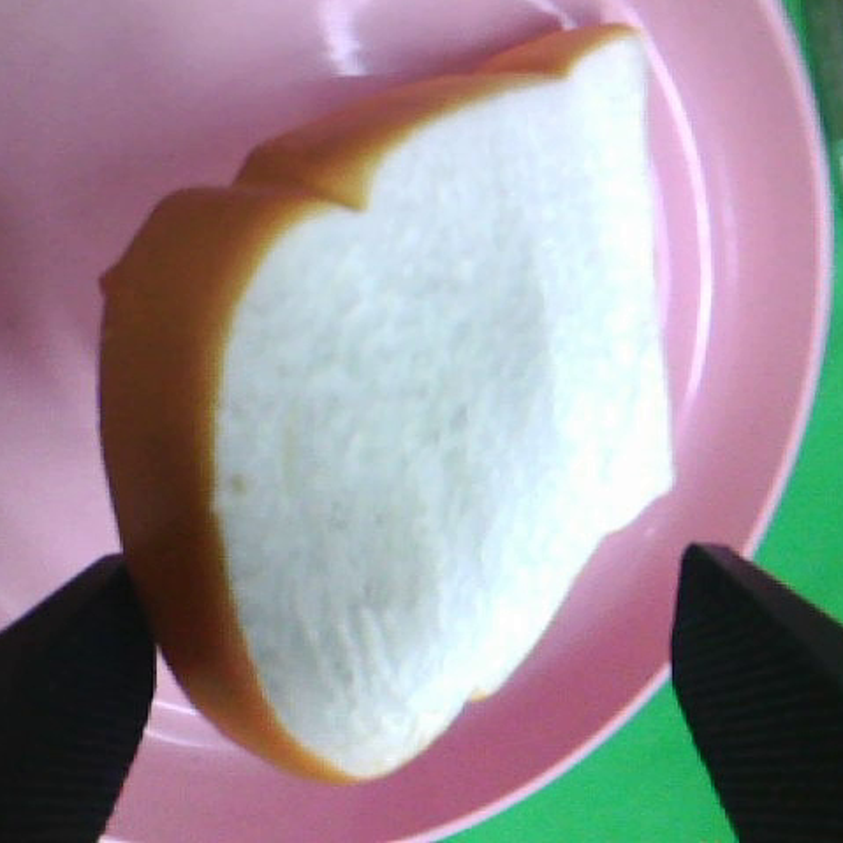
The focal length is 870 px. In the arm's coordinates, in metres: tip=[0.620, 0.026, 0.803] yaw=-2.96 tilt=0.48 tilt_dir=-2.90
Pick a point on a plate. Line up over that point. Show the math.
Plate: at (21, 129)
Spot straight below the gripper: (260, 444)
Offset right in the picture ≈ -0.037 m
Offset up in the picture ≈ 0.061 m
Picture right, in the arm's axes = (cos(yaw), sin(yaw)) = (cos(-2.96), sin(-2.96)) = (-0.984, -0.181)
Picture up, in the arm's axes = (-sin(yaw), cos(yaw)) = (0.181, -0.984)
Move = offset right × picture right + offset up × picture up = -0.037 × (-0.984, -0.181) + 0.061 × (0.181, -0.984) = (0.047, -0.053) m
Goal = tip + move = (0.620, 0.026) + (0.047, -0.053) = (0.667, -0.027) m
Distance to move = √(0.047² + (-0.053)²) = 0.071 m
Lined up already (within 0.02 m)? 0.071 ≥ 0.02, so no
